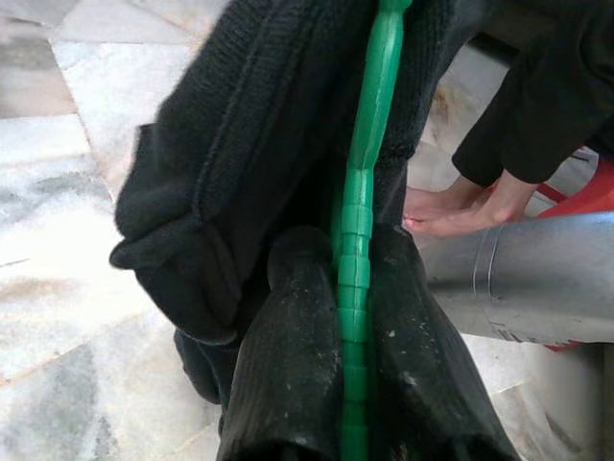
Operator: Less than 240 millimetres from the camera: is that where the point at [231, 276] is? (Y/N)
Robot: Y
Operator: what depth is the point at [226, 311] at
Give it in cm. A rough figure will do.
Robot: Roughly 13 centimetres from the viewpoint.
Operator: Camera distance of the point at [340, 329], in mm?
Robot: It's roughly 62 millimetres from the lens.
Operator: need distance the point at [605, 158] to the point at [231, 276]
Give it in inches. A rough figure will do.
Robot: Roughly 30 inches.
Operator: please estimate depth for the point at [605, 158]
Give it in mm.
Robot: 641 millimetres or so.
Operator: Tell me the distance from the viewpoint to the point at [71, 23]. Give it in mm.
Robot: Maybe 895 millimetres.
